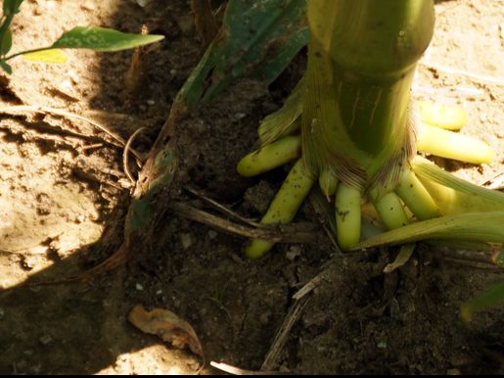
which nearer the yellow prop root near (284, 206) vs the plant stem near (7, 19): the plant stem
